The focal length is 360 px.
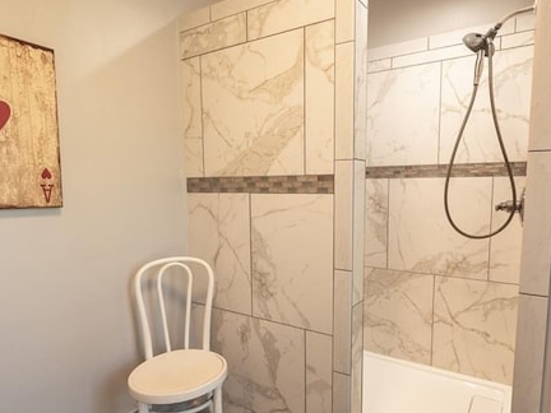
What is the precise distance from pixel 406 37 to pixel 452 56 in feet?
1.15

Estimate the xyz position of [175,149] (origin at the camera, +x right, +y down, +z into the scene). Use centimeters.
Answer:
(-54, -31, 202)

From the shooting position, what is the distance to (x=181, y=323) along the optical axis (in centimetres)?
205

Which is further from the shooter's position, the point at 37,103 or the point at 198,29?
the point at 198,29

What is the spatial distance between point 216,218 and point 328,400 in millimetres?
1057

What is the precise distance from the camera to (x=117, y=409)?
1761 mm

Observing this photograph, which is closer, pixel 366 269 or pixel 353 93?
pixel 353 93

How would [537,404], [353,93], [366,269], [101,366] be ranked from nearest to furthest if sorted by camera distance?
1. [537,404]
2. [353,93]
3. [101,366]
4. [366,269]

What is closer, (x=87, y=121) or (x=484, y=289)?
(x=87, y=121)

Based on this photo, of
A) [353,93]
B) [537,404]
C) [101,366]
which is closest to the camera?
[537,404]

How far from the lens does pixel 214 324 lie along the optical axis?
6.48 feet

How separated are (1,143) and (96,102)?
1.38 ft

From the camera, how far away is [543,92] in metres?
1.04

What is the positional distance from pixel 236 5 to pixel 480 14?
1.38 m

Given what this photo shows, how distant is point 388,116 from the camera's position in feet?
7.60

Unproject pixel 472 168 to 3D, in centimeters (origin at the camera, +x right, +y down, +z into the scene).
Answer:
(114, -21, 199)

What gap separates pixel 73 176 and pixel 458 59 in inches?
82.6

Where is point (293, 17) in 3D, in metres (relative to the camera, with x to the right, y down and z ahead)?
(0.09, -0.81, 1.58)

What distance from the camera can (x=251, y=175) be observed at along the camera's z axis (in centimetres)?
178

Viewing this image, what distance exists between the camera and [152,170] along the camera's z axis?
1.91 metres

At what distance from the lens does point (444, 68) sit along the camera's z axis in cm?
208

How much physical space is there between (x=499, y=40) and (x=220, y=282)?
2003 mm

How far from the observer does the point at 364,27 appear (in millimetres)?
1482
